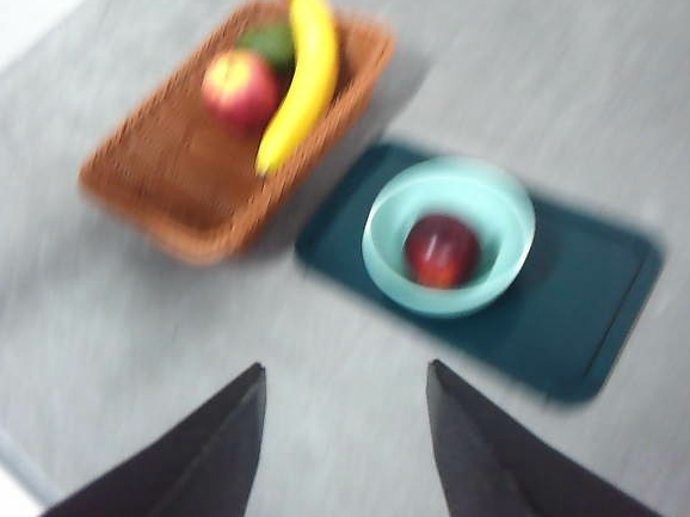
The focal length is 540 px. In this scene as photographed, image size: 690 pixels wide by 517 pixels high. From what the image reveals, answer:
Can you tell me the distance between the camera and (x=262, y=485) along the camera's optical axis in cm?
38.8

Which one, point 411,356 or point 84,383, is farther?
point 84,383

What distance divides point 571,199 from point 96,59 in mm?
579

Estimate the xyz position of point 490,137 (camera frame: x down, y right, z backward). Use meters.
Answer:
(-0.112, 0.134, -0.497)

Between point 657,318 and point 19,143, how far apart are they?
2.178 feet

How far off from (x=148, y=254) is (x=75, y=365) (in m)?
0.11

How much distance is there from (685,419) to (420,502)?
18.3 cm

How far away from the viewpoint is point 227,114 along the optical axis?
49.9cm

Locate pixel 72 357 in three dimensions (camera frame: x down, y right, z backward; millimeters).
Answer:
(86, -236, -470)

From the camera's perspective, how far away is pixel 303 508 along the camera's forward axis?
0.38 metres

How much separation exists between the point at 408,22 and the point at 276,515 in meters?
0.50

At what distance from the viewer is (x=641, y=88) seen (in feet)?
1.61

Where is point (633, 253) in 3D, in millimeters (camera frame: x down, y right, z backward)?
(-4, 221, -414)

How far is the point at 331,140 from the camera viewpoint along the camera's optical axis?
50.9cm

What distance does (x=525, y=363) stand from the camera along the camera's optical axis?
391 millimetres

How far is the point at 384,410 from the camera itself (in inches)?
15.68

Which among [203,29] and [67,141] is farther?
[203,29]

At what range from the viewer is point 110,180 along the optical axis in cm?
50.9

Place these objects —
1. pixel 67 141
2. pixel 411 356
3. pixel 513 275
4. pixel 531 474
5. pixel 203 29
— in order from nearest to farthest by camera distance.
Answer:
pixel 531 474
pixel 513 275
pixel 411 356
pixel 67 141
pixel 203 29

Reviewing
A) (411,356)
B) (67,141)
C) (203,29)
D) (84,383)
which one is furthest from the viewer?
(203,29)

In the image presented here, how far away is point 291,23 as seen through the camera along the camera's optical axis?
0.54 meters

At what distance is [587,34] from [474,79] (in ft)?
0.40

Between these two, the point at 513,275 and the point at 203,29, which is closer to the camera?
the point at 513,275
